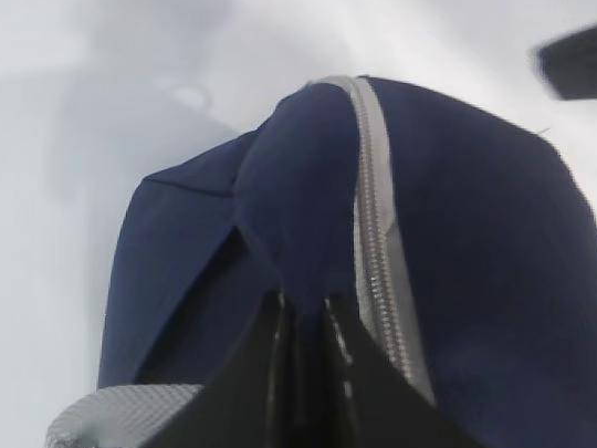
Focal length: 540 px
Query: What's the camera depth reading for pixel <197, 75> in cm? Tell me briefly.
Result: The camera is 33.0cm from pixel <197, 75>.
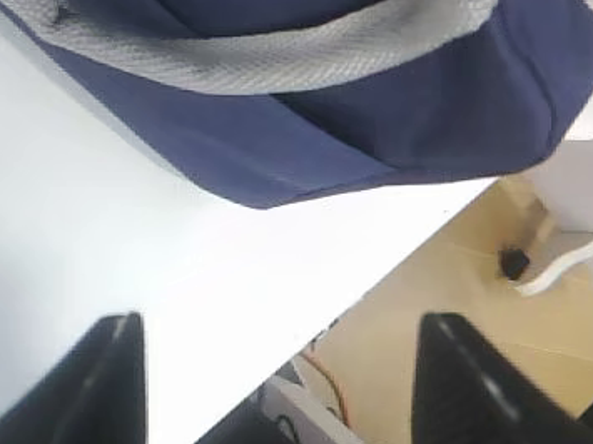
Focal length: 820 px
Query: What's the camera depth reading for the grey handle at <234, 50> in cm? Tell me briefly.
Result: The camera is 18.9cm from the grey handle at <234, 50>.
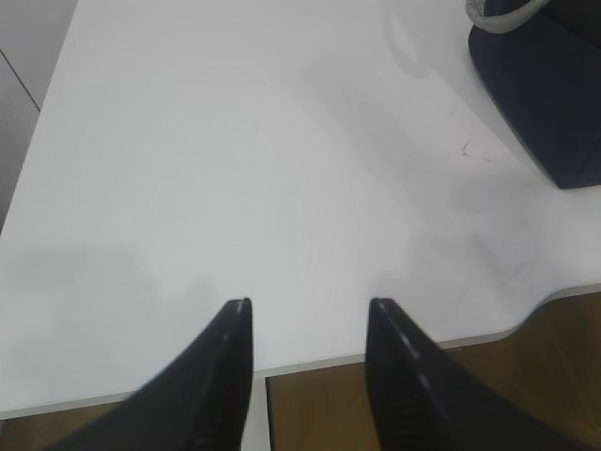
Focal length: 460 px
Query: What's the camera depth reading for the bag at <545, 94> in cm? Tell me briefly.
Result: The camera is 40.2cm from the bag at <545, 94>.
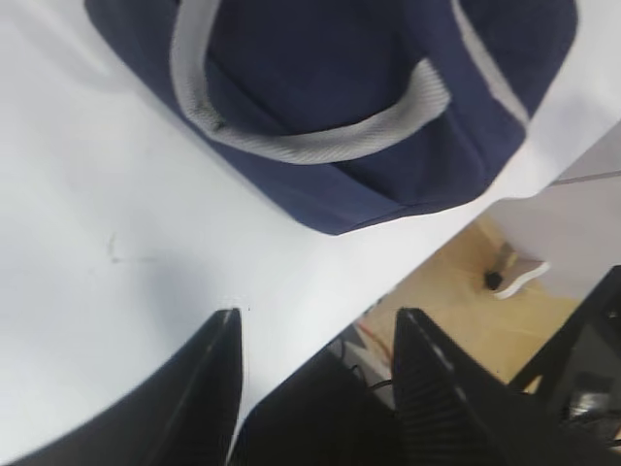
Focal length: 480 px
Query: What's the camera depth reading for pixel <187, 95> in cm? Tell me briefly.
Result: The camera is 22.8cm from pixel <187, 95>.
